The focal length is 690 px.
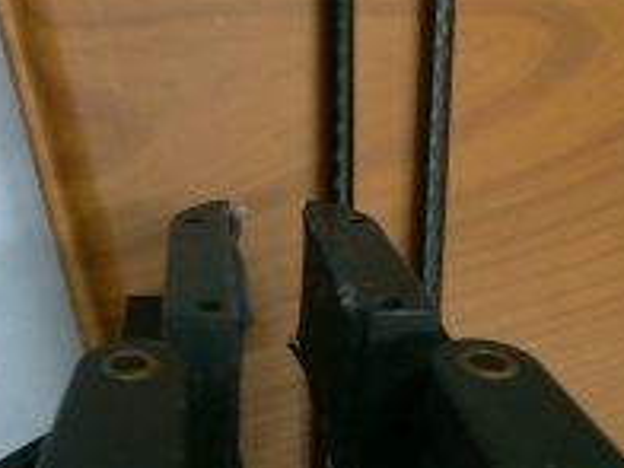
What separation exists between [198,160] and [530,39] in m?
0.074

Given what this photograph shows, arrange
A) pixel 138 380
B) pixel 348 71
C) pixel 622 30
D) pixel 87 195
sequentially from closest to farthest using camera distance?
pixel 138 380, pixel 87 195, pixel 348 71, pixel 622 30

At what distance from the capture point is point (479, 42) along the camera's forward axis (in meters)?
0.140

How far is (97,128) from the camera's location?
0.107 meters

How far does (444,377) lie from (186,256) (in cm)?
3.4

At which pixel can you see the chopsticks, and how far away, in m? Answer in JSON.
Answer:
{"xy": [437, 36], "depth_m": 0.135}

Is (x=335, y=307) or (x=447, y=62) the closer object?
(x=335, y=307)

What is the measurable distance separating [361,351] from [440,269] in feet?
0.193

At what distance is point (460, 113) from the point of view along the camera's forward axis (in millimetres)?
136

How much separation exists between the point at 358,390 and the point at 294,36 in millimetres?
72

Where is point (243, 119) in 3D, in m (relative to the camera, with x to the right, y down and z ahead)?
(-0.012, -0.019, 0.118)

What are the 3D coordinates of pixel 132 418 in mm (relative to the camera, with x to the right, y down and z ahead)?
(-16, 17, 60)

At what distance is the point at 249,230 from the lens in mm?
115

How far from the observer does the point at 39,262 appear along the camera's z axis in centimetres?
11.2

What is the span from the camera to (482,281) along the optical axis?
0.431 feet

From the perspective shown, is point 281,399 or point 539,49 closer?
point 281,399

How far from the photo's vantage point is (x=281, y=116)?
12.1cm

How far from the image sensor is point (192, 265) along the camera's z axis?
8.1 centimetres
